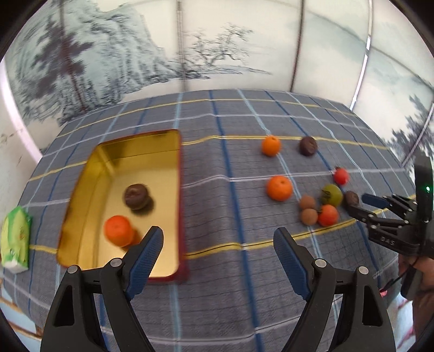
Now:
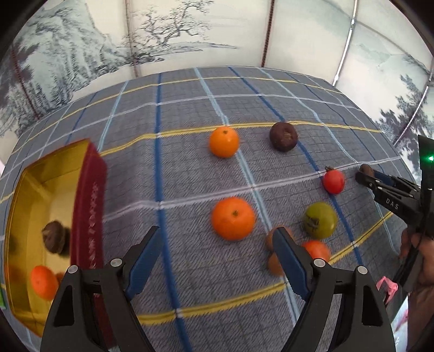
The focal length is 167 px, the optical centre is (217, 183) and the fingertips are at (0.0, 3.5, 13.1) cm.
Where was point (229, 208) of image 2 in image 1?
[278, 179]
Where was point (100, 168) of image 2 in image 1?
[180, 153]
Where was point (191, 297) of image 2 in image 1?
[253, 235]
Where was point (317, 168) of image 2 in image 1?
[330, 168]
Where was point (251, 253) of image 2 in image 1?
[290, 211]
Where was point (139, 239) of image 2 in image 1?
[222, 195]
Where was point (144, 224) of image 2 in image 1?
[224, 187]
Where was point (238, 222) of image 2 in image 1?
[284, 187]
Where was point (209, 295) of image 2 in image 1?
[264, 234]
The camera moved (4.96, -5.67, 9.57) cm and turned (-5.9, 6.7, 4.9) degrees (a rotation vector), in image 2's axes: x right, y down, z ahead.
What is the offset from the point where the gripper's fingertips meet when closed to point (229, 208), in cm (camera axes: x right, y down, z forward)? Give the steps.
Same point in image 1: (278, 179)
Lens distortion: small
Without the rotation = (278, 179) rotated by (5.9, -6.7, -4.9) degrees = (256, 158)
Disparity in y = 158 − 208 = -50 px
Pixels from centre = 158 − 183 = -25 px
Depth = (focal length × move down − pixels from centre × move ahead) / disparity = (167 × (-5.67) − (-25) × 9.57) / (-50) = (-946.89 − (-239.25)) / (-50) = -707.64 / (-50) = 14.2 cm
Right of the camera = (x − centre x) × depth / focal length = (229 − 217) × 14.2 / 167 = 1.0 cm
Down from the camera = (y − centre y) × depth / focal length = (208 − 183) × 14.2 / 167 = 2.1 cm
Offset = (right, down, depth) − fingertips = (1.0, 2.1, 14.2) − (0.0, 3.5, 13.1) = (1.0, -1.4, 1.1) cm
Between the fingers? maybe
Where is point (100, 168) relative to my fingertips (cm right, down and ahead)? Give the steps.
Same point in image 1: (180, 153)
Lens distortion: too large to triangulate
Depth ≈ 17.1 cm
Right of the camera ≈ -14.7 cm
Down from the camera ≈ -1.9 cm
Offset = (right, down, depth) − fingertips = (-14.7, -1.9, 17.1) − (0.0, 3.5, 13.1) = (-14.7, -5.4, 4.0) cm
Between the fingers? no
